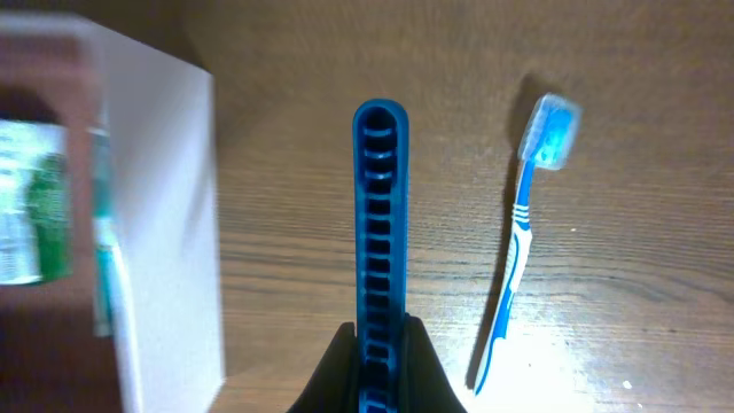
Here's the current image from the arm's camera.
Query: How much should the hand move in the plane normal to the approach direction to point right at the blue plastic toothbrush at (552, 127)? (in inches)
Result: right: 4.0; up: 1.0
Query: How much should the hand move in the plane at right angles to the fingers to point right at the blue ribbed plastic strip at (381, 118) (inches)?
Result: right: 0.2; up: 2.1
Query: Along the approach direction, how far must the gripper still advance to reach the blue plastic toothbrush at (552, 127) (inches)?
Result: 5.0
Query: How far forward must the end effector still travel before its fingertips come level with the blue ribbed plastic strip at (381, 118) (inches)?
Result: 0.4
